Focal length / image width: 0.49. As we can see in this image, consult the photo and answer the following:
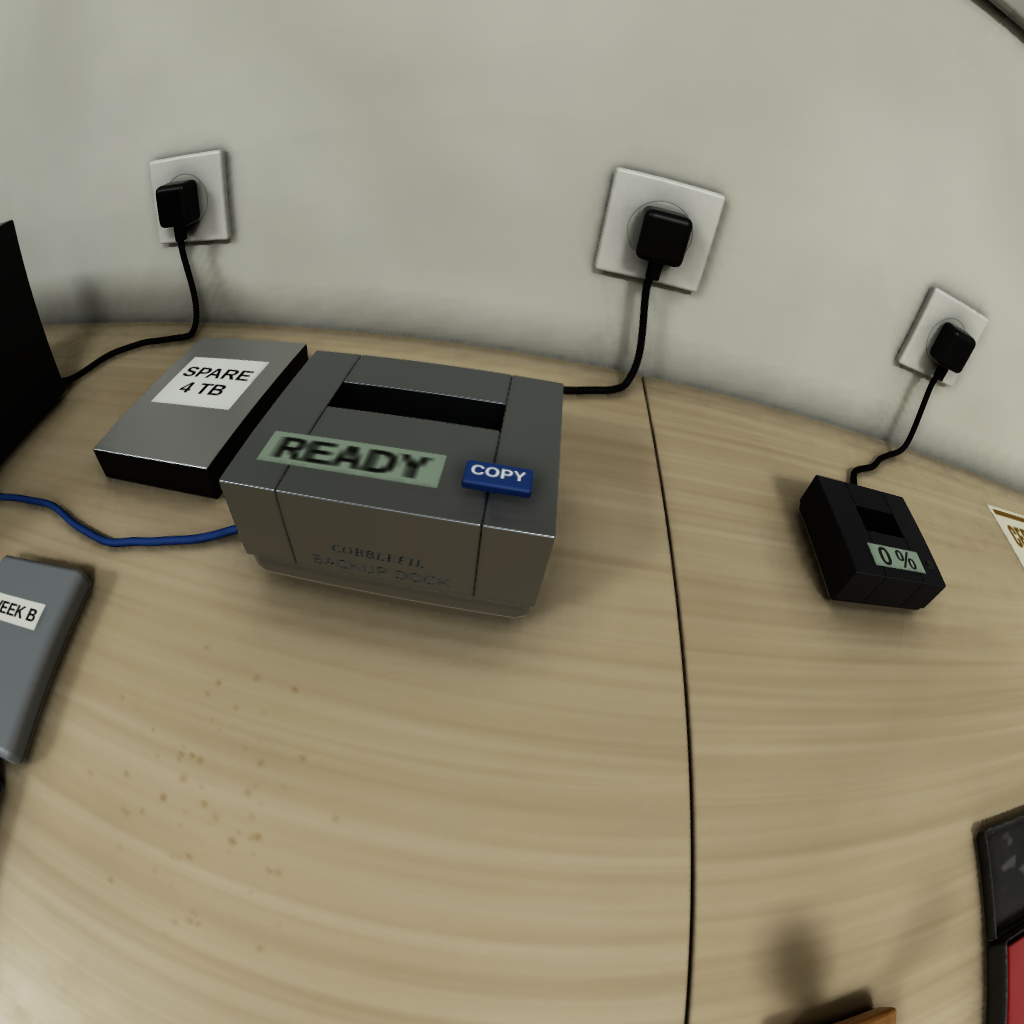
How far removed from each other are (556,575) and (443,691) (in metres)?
0.087

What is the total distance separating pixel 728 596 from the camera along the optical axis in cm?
26.7

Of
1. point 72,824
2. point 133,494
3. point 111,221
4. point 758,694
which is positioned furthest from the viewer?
point 111,221

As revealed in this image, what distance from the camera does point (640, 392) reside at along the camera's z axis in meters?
0.403

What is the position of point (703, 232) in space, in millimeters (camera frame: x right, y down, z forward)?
(143, -209, 320)

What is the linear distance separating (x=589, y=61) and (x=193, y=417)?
14.07 inches

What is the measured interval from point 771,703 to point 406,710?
0.179 m

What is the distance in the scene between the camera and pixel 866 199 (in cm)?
27.5

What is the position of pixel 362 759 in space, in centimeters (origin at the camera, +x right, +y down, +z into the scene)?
(-6.1, 10.1, 18.4)

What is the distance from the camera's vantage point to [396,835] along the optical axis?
16.5 centimetres

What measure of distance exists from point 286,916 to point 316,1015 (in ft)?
0.138

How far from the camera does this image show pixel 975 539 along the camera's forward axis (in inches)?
13.51

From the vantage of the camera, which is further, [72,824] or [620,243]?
[620,243]

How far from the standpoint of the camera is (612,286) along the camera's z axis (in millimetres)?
372

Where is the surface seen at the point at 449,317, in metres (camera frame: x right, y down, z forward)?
(-0.053, -0.166, 0.407)

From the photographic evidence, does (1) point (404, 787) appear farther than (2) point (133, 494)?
No

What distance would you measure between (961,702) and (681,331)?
35.9 cm

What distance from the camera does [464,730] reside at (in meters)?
0.200

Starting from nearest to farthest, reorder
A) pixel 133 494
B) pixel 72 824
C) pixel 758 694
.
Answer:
pixel 72 824
pixel 758 694
pixel 133 494

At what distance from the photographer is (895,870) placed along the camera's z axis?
155 millimetres

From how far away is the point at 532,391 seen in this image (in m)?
0.254

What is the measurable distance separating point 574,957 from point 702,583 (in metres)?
0.203

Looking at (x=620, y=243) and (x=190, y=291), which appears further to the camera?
(x=190, y=291)
